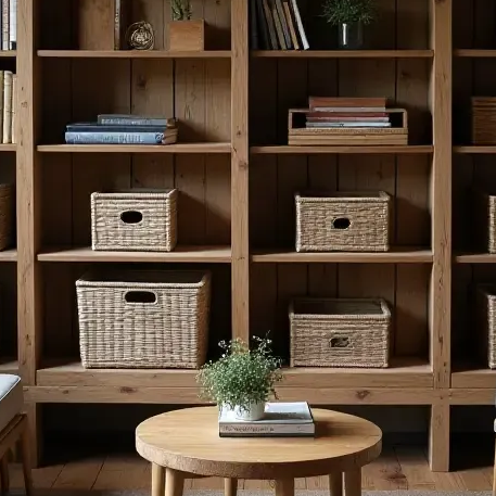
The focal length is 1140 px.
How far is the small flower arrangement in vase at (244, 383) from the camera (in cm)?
333.4
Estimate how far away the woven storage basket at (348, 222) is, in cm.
434.0
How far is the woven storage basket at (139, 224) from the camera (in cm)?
434.0
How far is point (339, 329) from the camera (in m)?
4.320
